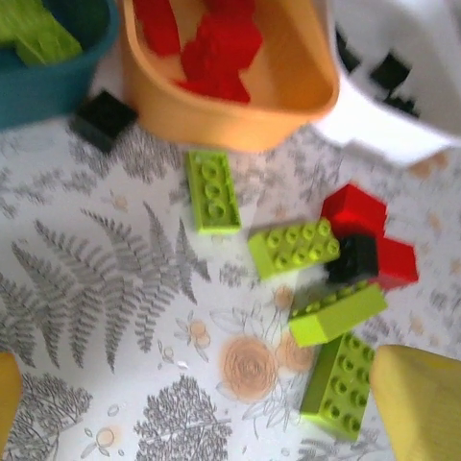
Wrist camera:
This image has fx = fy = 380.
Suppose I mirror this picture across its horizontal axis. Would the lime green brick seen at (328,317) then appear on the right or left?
Right.
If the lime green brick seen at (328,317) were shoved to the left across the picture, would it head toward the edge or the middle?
The middle.
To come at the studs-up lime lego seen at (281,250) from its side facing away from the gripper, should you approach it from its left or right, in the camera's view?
Right.
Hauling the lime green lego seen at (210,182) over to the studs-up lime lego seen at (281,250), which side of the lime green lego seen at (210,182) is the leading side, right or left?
Right.
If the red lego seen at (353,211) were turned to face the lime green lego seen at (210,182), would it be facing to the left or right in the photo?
Left.
